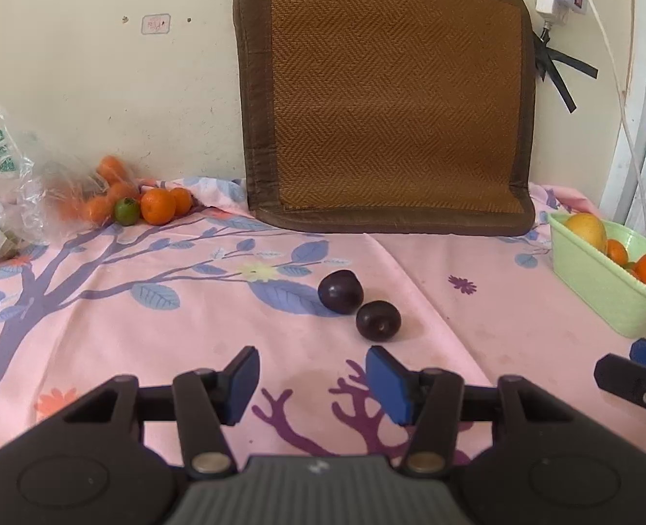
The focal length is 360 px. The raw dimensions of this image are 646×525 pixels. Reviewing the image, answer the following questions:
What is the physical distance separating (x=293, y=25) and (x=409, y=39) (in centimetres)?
13.5

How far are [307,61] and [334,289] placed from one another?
0.905ft

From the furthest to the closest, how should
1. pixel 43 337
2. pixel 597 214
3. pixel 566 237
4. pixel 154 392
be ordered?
pixel 597 214, pixel 566 237, pixel 43 337, pixel 154 392

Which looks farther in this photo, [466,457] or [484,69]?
[484,69]

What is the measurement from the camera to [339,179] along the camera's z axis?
429 mm

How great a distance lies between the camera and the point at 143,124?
14.52 inches

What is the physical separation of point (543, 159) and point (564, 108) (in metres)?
0.096

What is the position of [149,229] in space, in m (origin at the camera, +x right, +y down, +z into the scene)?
(-0.172, -0.033, 0.331)

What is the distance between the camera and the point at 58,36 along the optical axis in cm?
28.2

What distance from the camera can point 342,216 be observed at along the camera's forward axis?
379mm

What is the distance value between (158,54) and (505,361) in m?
0.442

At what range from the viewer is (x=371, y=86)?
0.381 m

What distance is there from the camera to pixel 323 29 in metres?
0.341

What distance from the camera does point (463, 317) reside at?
0.784 ft

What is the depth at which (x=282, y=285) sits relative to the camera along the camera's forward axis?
25.8 centimetres

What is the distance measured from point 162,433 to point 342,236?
0.837ft

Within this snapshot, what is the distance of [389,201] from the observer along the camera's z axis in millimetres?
421

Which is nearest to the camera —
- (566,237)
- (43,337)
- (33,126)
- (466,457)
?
(466,457)

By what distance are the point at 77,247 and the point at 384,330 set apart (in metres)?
0.272

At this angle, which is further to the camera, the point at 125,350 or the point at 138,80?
the point at 138,80

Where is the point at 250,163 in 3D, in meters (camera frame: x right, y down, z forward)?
(-0.084, -0.116, 0.409)

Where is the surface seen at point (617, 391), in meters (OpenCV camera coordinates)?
(0.143, 0.061, 0.124)
